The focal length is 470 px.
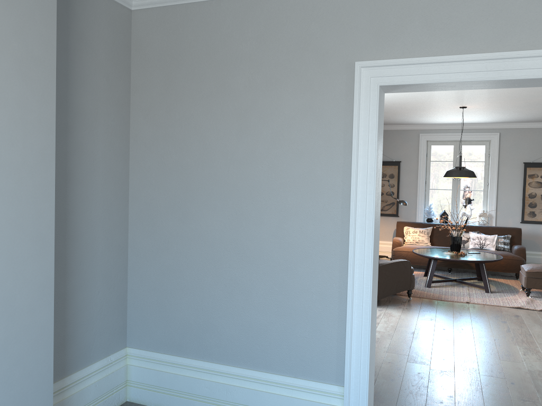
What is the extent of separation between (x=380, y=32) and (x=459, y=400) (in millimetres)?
2583

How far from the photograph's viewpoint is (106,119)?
2.97 m

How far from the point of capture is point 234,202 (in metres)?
2.92

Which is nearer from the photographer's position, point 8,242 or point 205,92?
point 8,242

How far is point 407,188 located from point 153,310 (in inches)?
289

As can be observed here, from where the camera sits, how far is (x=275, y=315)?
112 inches

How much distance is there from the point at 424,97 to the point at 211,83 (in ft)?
14.1

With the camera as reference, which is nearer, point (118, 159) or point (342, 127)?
point (342, 127)

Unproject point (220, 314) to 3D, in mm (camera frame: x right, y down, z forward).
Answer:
(-321, 727, 2980)

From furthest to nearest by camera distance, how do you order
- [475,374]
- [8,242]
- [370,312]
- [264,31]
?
[475,374] > [264,31] > [370,312] > [8,242]

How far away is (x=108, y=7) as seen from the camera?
2.94 metres

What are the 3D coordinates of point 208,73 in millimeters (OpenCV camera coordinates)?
(-393, -801, 2963)

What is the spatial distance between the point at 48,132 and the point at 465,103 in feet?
20.2

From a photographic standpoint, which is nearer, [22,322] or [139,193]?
[22,322]

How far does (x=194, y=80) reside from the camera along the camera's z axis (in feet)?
9.84

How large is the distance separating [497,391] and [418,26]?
272cm

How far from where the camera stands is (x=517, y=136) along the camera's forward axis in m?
8.77

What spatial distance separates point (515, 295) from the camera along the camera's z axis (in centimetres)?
660

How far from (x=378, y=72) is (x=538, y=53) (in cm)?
76

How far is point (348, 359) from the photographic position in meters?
2.65

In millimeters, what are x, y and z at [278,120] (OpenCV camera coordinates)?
(43, -474, 2806)

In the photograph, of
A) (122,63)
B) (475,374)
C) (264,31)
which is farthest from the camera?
(475,374)

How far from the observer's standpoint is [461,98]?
6421mm
